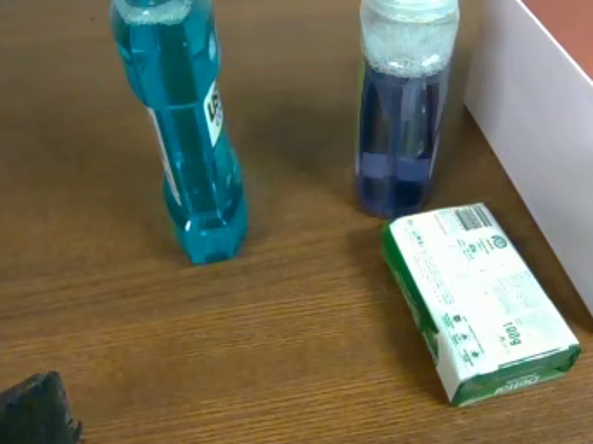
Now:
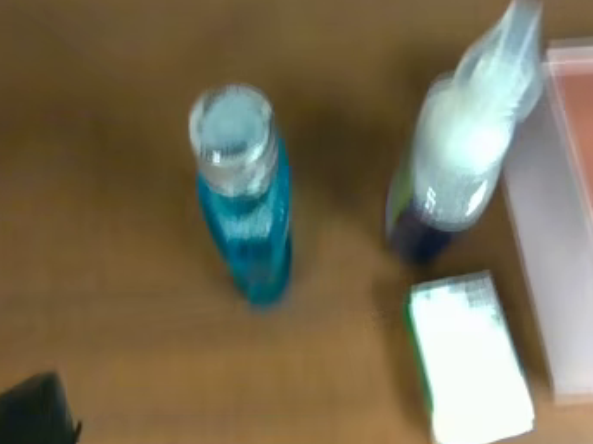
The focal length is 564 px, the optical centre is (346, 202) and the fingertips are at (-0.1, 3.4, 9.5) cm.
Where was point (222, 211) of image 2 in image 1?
[125, 1]
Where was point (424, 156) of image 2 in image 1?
[370, 19]
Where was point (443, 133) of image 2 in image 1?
out of view
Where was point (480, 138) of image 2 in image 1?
out of view
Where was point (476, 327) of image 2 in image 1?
[480, 246]
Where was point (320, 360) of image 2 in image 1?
[288, 318]
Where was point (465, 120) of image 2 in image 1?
out of view
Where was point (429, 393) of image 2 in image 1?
[432, 326]
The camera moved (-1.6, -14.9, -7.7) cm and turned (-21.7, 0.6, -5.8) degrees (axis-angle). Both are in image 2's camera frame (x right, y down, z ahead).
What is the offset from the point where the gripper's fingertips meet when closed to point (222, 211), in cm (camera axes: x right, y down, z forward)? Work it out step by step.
In image 1: (125, 1)
Lens distortion: small
Without the rotation = (125, 1) rotated by (21.7, -0.6, 5.8) degrees = (98, -326)
Disparity in y = -326 - 211 = -537 px
Pixels from centre = -326 - 202 = -528 px
Depth = (focal length * move down - pixels from centre * move ahead) / disparity = (564 * (-14.9) - (-528) * (-7.7)) / (-537) = (-8403.6 - 4065.6) / (-537) = -12469.2 / (-537) = 23.2 cm
Right of the camera = (x - centre x) * depth / focal length = (222 - 346) * 23.2 / 564 = -5.1 cm
Down from the camera = (y - centre y) * depth / focal length = (211 - 202) * 23.2 / 564 = 0.4 cm
Offset = (right, down, depth) - fingertips = (-5.1, 0.4, 23.2) - (-0.1, 3.4, 9.5) = (-5.0, -3.0, 13.7) cm
Would the fingertips close on that exact spot? no
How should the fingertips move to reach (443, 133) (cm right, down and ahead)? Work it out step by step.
In image 1: out of view, so can't triangulate
Depth by eye: about 26.1 cm
Right of the camera = (x - centre x) * depth / focal length = (443 - 346) * 26.1 / 564 = 4.5 cm
Down from the camera = (y - centre y) * depth / focal length = (133 - 202) * 26.1 / 564 = -3.2 cm
Offset = (right, down, depth) - fingertips = (4.5, -3.2, 26.1) - (-0.1, 3.4, 9.5) = (4.6, -6.6, 16.6) cm
Would the fingertips close on that exact spot? no
